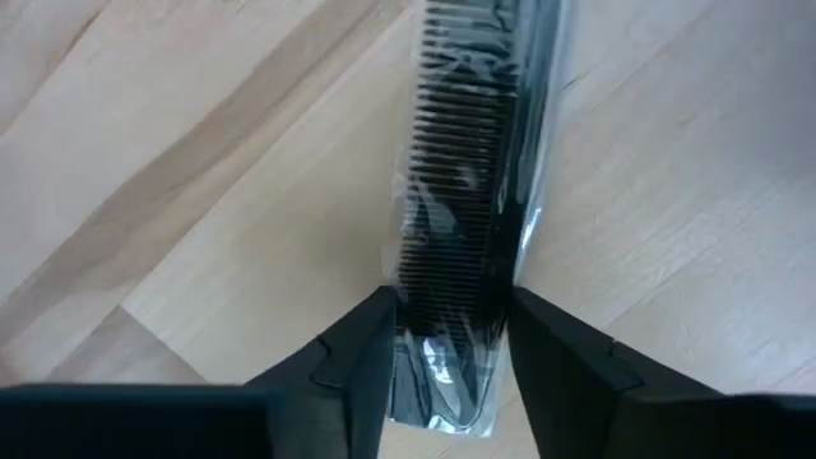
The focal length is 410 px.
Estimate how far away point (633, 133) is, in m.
0.088
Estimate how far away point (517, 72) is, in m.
0.081
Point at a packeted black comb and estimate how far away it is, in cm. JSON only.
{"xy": [488, 37], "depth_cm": 7.9}
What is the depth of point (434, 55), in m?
0.081
